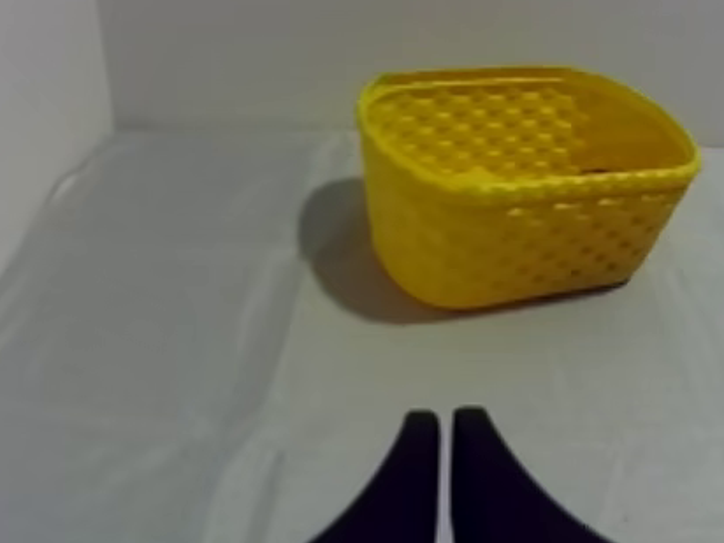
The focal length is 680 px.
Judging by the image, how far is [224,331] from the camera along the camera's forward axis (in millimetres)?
435

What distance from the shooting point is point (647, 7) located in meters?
0.59

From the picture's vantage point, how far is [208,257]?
0.50 m

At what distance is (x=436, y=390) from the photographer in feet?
1.28

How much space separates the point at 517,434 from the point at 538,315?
10.7 centimetres

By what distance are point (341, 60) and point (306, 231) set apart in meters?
0.21

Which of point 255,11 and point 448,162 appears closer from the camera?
point 448,162

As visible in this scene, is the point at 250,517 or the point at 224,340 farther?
the point at 224,340

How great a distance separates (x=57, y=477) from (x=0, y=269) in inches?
8.94

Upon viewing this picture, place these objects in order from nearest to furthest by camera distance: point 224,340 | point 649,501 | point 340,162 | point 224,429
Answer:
point 649,501, point 224,429, point 224,340, point 340,162

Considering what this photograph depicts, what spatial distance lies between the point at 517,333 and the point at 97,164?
439mm

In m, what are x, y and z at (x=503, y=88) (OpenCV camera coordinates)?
(0.112, -0.147, 0.525)

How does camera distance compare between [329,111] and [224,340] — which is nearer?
[224,340]

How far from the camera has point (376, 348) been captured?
41.8 centimetres

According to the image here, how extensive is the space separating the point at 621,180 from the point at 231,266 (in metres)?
0.28

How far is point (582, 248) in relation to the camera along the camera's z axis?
414mm

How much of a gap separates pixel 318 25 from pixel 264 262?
0.875 ft

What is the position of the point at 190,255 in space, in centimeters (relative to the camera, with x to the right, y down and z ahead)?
(-12.9, -1.2, 50.3)

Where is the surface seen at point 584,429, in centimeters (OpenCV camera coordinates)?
(12.3, 8.9, 35.8)

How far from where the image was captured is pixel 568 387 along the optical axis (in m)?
0.39

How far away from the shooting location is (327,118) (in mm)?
675

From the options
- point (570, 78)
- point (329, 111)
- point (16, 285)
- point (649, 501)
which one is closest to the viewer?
point (649, 501)

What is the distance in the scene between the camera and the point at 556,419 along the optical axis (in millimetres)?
367
